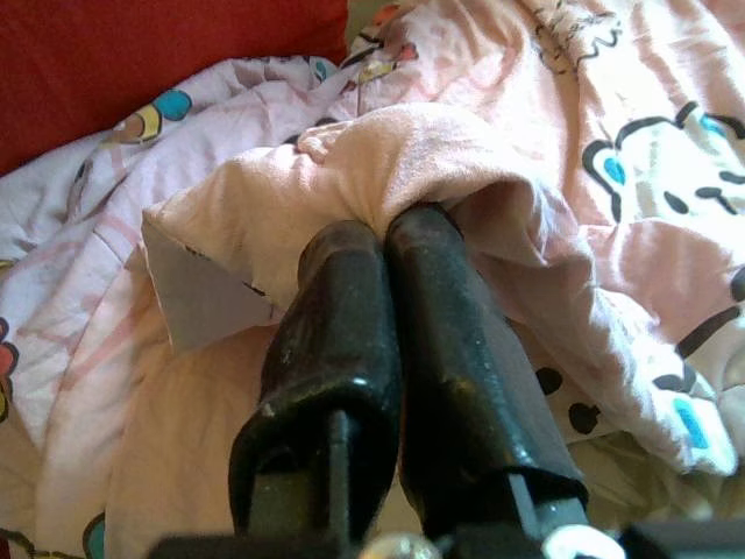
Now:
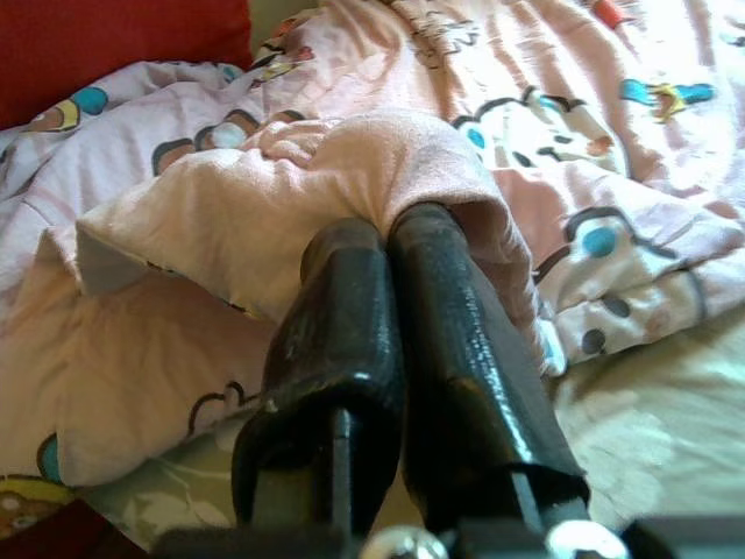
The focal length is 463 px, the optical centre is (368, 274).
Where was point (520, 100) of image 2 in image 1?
[675, 121]
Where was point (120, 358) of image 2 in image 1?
[180, 433]
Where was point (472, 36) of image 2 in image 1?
[615, 35]
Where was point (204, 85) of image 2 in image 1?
[293, 85]
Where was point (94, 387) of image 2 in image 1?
[150, 466]
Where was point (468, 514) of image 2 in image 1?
on the gripper
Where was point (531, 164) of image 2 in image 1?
[689, 211]
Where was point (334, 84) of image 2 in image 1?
[440, 91]
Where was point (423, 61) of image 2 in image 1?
[548, 64]
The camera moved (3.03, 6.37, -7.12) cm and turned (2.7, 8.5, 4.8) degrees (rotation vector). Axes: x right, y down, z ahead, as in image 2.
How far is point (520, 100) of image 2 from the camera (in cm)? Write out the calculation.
Same point in image 1: (675, 121)
Lens distortion: small
Corrected for the turn = (675, 121) rotated by (-2.7, -8.5, -4.8) degrees = (570, 136)
Disparity in x = 570 - 520 = 50 px
Pixels from centre = 570 - 368 = 202 px
Depth = (focal length * move right - pixels from centre * move ahead) / disparity = (463 * 3.03 - 202 * (-7.12)) / 50 = (1402.89 - (-1438.24)) / 50 = 2841.13 / 50 = 56.8 cm
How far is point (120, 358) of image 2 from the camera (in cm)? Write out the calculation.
Same point in image 1: (180, 433)
Lens distortion: small
Corrected for the turn = (180, 433) rotated by (-2.7, -8.5, -4.8) degrees = (106, 491)
Disparity in y = 491 - 358 = 133 px
Pixels from centre = 491 - 274 = 217 px
Depth = (focal length * move down - pixels from centre * move ahead) / disparity = (463 * 6.37 - 217 * (-7.12)) / 133 = (2949.31 - (-1545.04)) / 133 = 4494.35 / 133 = 33.8 cm
